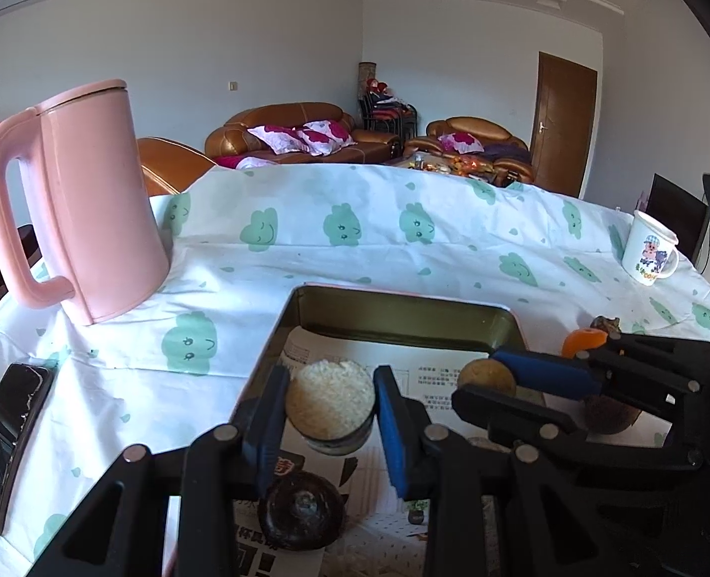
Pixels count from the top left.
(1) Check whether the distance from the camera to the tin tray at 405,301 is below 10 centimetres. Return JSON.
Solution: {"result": false}
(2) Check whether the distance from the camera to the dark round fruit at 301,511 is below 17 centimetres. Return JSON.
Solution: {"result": true}
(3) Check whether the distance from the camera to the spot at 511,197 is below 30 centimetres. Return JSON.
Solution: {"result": false}
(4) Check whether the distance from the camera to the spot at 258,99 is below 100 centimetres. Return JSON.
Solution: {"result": false}
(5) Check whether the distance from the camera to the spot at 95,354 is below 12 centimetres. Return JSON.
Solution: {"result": false}
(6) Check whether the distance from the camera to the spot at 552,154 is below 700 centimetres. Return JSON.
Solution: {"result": true}
